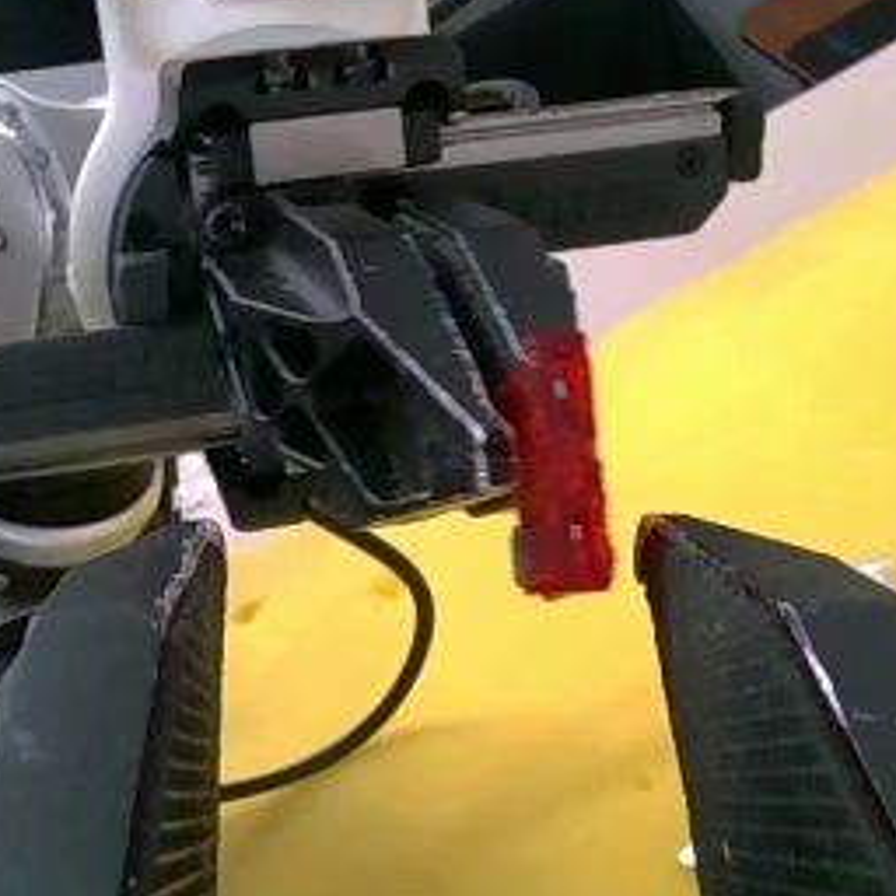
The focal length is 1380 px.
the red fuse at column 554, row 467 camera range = 10.7cm
